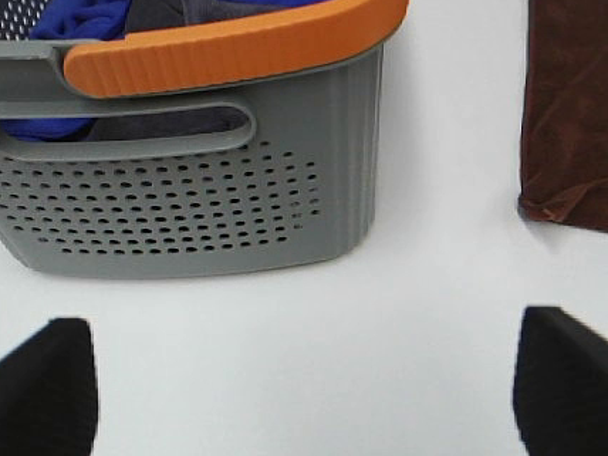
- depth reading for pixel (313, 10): 27.0 centimeters
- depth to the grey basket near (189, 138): 32.2 centimeters
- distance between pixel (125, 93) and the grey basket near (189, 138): 4.6 centimeters
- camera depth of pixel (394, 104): 50.8 centimeters
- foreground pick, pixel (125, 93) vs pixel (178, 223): pixel (125, 93)
